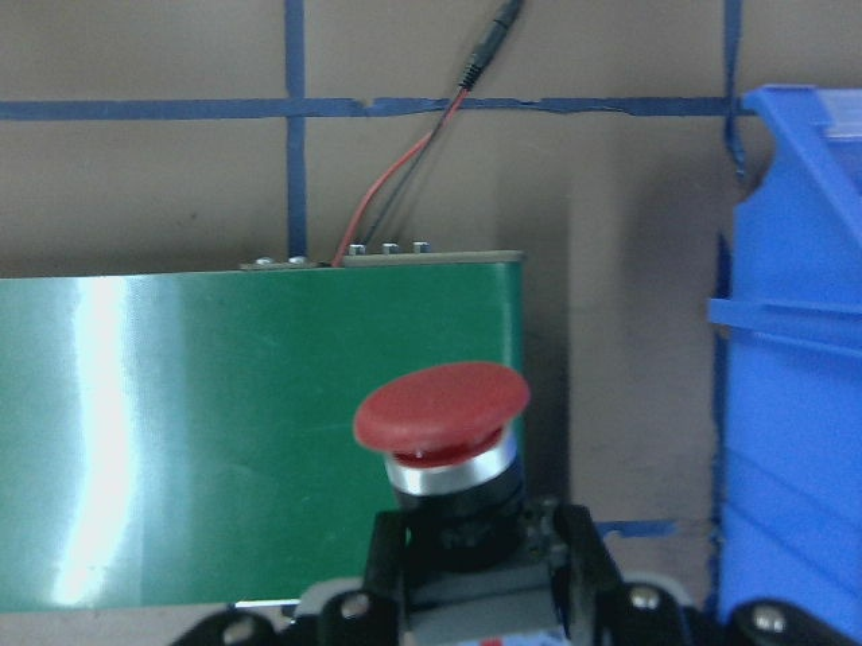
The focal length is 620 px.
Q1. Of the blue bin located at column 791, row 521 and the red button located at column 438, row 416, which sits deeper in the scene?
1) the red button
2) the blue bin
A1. 2

